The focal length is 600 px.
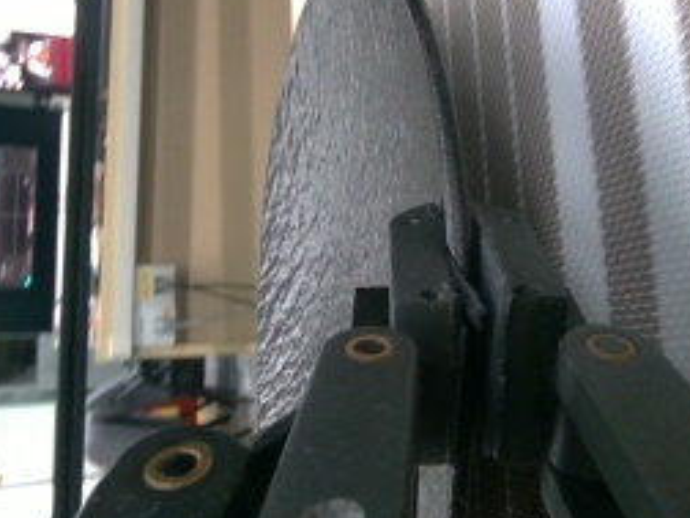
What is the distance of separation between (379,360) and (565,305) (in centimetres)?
2.7

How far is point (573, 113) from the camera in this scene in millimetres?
125

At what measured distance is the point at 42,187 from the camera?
1497 millimetres

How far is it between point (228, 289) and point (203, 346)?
12.8cm

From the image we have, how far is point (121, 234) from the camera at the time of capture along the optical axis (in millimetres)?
1197

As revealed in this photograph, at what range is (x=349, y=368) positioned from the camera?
0.235ft

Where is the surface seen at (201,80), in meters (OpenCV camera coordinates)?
(-0.320, -0.401, 1.356)

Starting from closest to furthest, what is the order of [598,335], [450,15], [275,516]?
[275,516]
[598,335]
[450,15]

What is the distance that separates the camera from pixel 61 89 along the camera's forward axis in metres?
1.552

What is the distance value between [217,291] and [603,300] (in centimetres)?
118.8

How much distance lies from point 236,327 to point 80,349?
17.36 inches

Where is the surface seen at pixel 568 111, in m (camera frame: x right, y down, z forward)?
(0.049, -0.033, 0.126)

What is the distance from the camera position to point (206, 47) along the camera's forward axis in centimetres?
137.7

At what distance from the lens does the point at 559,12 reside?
12.8cm

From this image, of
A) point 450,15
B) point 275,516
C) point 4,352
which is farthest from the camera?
point 4,352

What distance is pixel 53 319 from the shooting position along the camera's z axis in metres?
1.437

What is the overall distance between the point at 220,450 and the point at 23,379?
351.8cm

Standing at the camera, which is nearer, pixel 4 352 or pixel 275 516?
pixel 275 516

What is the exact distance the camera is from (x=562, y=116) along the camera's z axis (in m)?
0.128

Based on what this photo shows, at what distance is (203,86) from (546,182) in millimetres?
1328

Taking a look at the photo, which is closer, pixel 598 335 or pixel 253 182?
pixel 598 335

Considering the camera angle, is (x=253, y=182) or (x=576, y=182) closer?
(x=576, y=182)

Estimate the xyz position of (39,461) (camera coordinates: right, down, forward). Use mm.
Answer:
(-1539, 1027, 3149)
